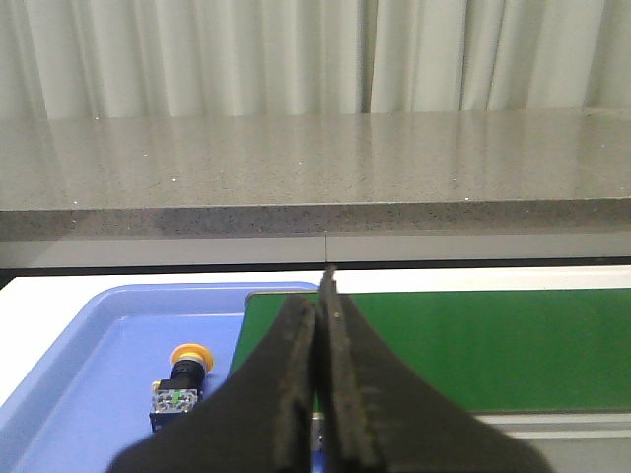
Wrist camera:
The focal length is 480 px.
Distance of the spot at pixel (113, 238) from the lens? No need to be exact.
62 cm
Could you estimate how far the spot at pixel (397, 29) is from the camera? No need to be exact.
105 cm
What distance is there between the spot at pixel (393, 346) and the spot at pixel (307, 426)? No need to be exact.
34 cm
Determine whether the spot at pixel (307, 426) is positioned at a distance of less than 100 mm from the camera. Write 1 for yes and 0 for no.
1
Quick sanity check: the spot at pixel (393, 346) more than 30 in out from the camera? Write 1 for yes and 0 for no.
0
